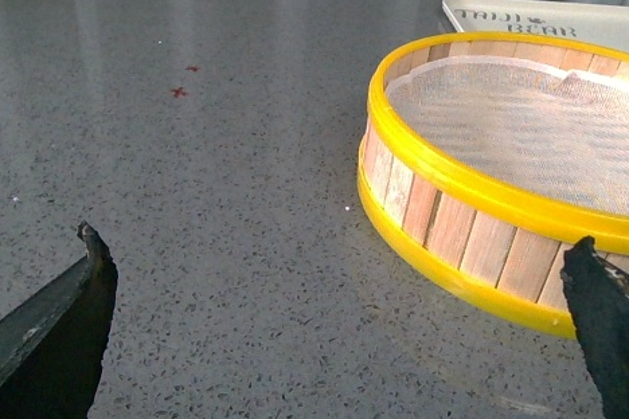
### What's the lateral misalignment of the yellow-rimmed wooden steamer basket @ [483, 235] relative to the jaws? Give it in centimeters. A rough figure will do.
Right by 8 cm

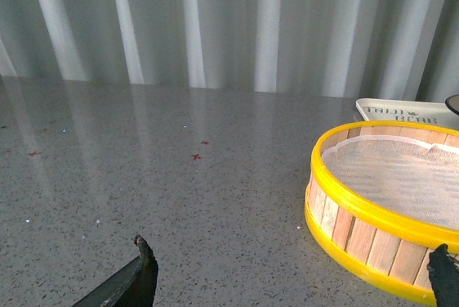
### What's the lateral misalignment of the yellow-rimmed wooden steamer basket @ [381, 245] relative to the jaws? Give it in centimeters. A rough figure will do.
Right by 8 cm

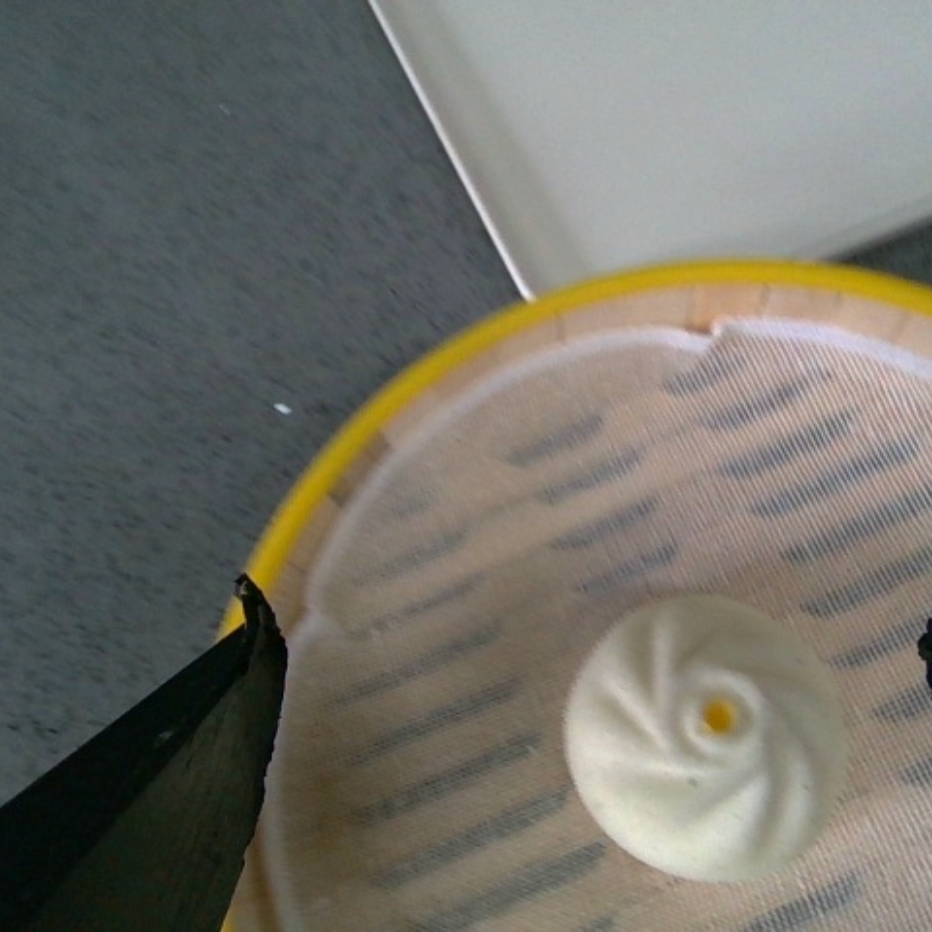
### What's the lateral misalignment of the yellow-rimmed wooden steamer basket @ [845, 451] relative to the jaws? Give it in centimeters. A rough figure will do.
Right by 7 cm

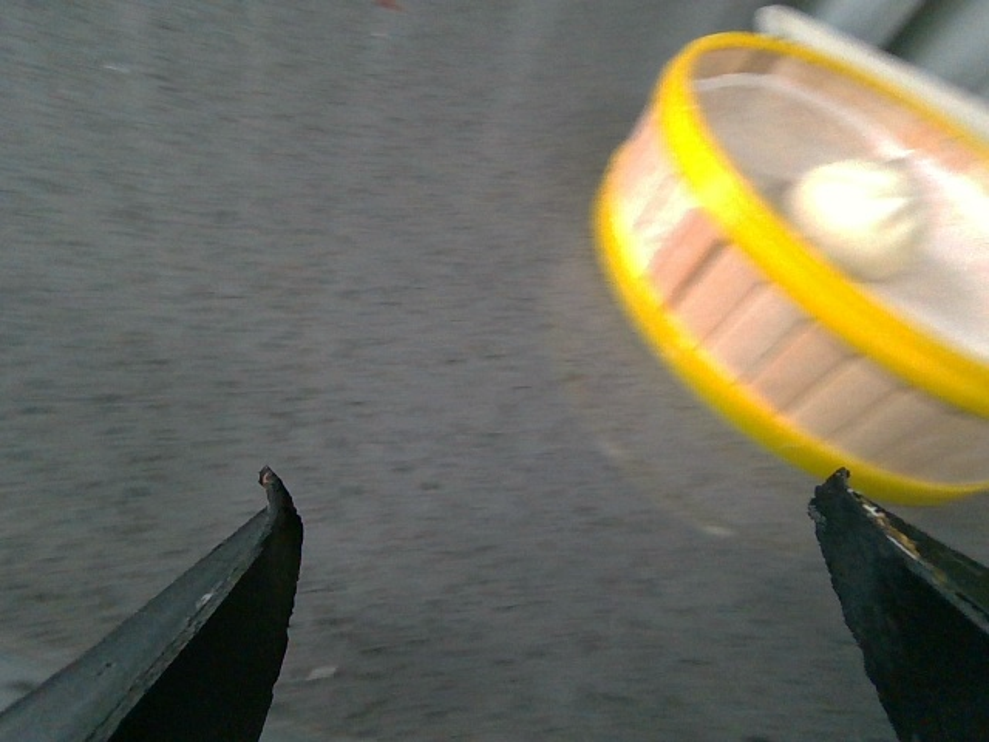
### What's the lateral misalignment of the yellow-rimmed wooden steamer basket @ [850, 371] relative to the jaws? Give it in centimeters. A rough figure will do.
Right by 10 cm

